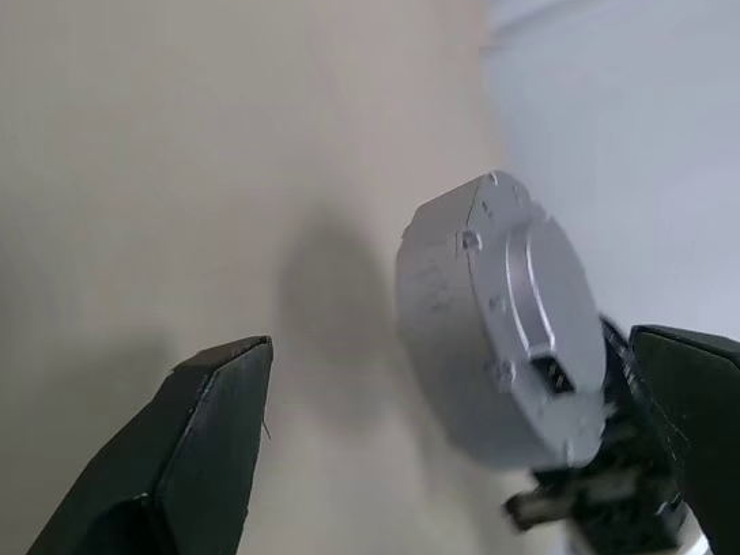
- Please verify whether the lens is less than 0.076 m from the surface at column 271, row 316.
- No.
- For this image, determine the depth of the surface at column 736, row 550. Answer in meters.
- Roughly 0.071 m.
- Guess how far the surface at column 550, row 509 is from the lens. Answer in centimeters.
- Roughly 23.8 cm.
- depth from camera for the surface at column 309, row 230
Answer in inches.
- Roughly 8.0 in.
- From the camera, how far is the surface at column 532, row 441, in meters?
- Roughly 0.134 m.
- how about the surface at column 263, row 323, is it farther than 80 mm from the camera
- Yes.
